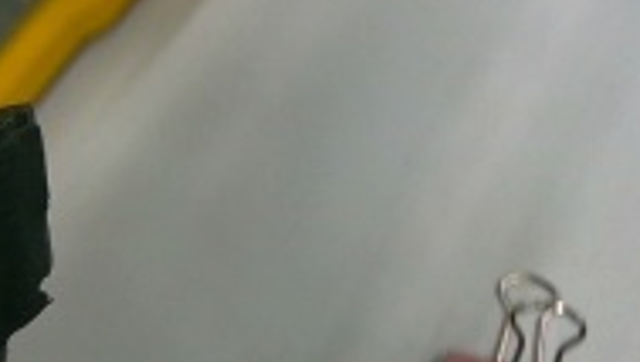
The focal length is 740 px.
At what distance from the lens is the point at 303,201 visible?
0.234 m

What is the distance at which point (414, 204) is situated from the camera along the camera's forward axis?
0.232 meters

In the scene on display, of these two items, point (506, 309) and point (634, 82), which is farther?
point (634, 82)

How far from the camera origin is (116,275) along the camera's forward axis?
22.9 centimetres

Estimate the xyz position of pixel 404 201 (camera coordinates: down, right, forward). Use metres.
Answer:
(0.006, 0.027, 0.232)

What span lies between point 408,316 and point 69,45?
141mm

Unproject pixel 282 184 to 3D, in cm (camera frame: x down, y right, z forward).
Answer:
(0.1, -1.2, 23.7)

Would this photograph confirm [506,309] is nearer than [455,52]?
Yes

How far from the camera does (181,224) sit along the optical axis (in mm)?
234

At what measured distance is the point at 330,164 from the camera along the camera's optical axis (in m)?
0.239

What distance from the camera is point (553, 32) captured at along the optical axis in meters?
0.252

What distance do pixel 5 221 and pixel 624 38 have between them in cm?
22.6

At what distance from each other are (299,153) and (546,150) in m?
0.080

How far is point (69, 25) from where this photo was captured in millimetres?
239

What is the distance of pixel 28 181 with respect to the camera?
0.273 ft

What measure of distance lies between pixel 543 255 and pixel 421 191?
41 millimetres

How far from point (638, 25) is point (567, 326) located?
0.110m

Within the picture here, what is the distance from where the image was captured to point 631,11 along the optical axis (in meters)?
0.253

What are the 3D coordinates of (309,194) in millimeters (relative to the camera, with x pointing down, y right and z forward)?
(4, -3, 235)

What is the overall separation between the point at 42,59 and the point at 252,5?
7.5 cm
